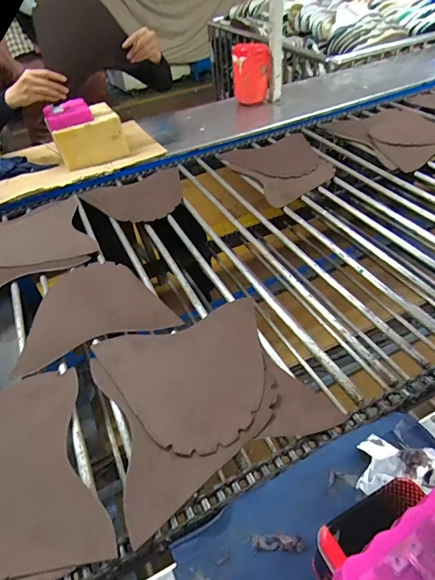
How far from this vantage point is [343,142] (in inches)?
42.06

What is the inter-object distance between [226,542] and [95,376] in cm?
28.7

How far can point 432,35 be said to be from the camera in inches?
60.86

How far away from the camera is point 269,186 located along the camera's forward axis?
906 mm

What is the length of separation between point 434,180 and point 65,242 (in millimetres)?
827

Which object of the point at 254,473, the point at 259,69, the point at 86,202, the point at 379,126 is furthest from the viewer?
the point at 259,69

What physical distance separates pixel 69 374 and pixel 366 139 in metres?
0.947

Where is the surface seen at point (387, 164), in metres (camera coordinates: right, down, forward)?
(0.411, -0.303, 0.940)

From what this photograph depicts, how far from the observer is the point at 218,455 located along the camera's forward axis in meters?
0.461

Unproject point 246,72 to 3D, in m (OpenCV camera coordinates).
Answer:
(0.089, -0.680, 1.216)

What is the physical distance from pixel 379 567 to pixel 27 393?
0.483 metres

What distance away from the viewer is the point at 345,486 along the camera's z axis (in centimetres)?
40.5

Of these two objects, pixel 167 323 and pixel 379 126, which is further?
pixel 379 126

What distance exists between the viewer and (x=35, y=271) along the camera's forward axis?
76.6 centimetres

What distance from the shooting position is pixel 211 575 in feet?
1.171

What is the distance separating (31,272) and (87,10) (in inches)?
24.80

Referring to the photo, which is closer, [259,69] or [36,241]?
[36,241]

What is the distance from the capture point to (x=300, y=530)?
38.3 centimetres

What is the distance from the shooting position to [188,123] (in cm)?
129.6

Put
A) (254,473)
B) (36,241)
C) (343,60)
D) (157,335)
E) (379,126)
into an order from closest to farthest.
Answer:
(254,473), (157,335), (36,241), (379,126), (343,60)

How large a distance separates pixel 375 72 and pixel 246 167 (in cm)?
86.3

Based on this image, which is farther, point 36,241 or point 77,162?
point 77,162

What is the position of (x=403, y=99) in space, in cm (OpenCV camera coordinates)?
(59.0, -60.5, 123.9)
